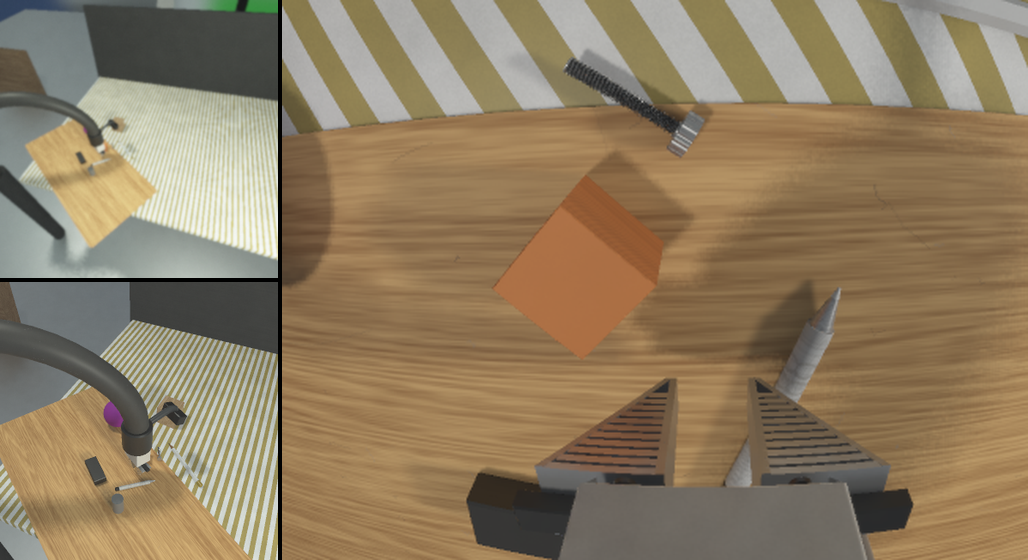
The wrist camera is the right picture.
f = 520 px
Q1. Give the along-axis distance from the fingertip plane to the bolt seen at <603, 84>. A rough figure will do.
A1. 1cm

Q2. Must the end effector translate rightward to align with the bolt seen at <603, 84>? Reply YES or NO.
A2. NO

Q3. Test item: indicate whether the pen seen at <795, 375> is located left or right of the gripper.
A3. right

